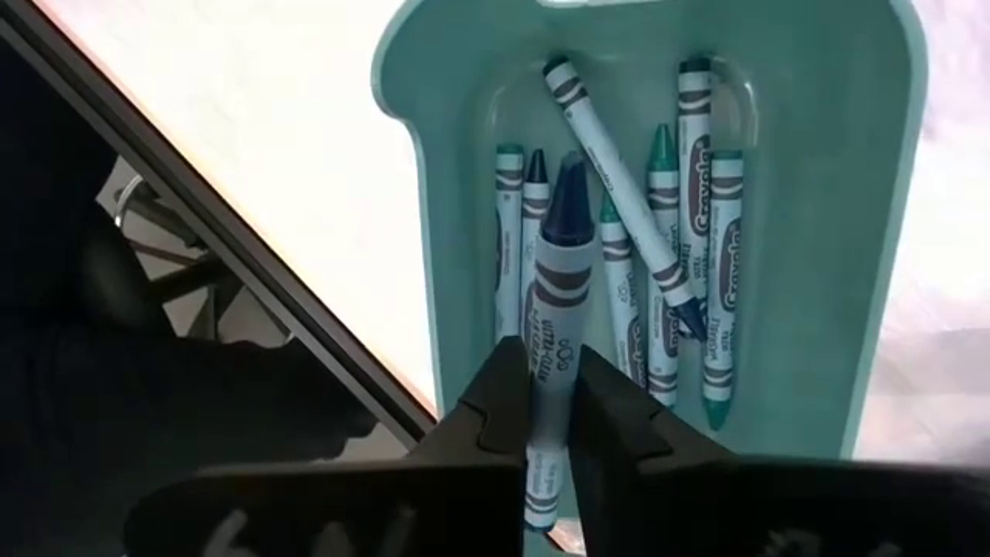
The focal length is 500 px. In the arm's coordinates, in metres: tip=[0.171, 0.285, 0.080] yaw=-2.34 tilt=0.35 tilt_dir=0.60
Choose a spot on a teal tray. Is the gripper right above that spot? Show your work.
Teal tray: pixel (882, 232)
Spot straight below the gripper: (600, 290)
Error right in the picture ≈ 0.059 m
Error up in the picture ≈ 0.031 m
Picture right, in the arm's axes = (cos(yaw), sin(yaw)) = (cos(-2.34), sin(-2.34)) = (-0.696, -0.718)
Picture up, in the arm's axes = (-sin(yaw), cos(yaw)) = (0.718, -0.696)
Move = error right * picture right + error up * picture up = 0.059 * (-0.696, -0.718) + 0.031 * (0.718, -0.696) = (-0.019, -0.064) m
New position = tip + move = (0.171, 0.285) + (-0.019, -0.064) = (0.152, 0.221) m
Distance to move = sqrt((-0.019)^2 + (-0.064)^2) = 0.067 m
Lined up (within 0.02 m)? 0.067 >= 0.02, so no
